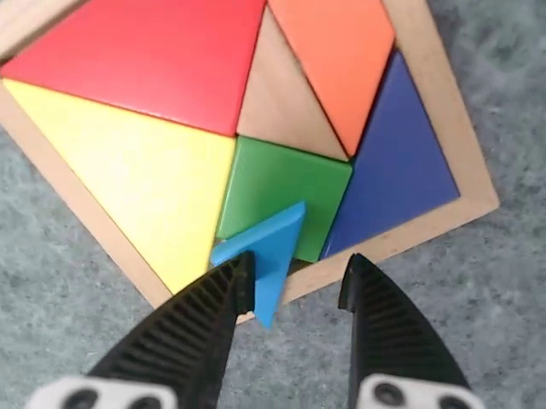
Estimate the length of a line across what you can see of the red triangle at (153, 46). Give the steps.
Physical span: about 5.2 cm
Endpoints: (59, 24), (248, 68)
Span in pixels = sqrt((248 - 59)^2 + (68 - 24)^2) = 194 px
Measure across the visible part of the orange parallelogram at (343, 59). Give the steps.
Physical span: about 2.5 cm
Endpoints: (308, 78), (393, 34)
Span in pixels = sqrt((393 - 308)^2 + (78 - 34)^2) = 96 px
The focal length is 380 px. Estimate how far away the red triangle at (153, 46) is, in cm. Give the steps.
Distance from the camera = focal length * physical span / span in pixels = 380 * 5.2 / 194 = 10.2 cm
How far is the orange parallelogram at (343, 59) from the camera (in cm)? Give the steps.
Distance from the camera = focal length * physical span / span in pixels = 380 * 2.5 / 96 = 9.9 cm
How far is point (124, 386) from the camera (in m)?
0.074
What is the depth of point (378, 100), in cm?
10.9
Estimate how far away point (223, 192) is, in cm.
12.4
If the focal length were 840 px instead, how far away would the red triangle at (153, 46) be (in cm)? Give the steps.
Distance from the camera = focal length * physical span / span in pixels = 840 * 5.2 / 194 = 22.5 cm
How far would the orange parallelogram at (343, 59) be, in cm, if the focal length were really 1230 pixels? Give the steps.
Distance from the camera = focal length * physical span / span in pixels = 1230 * 2.5 / 96 = 32.0 cm
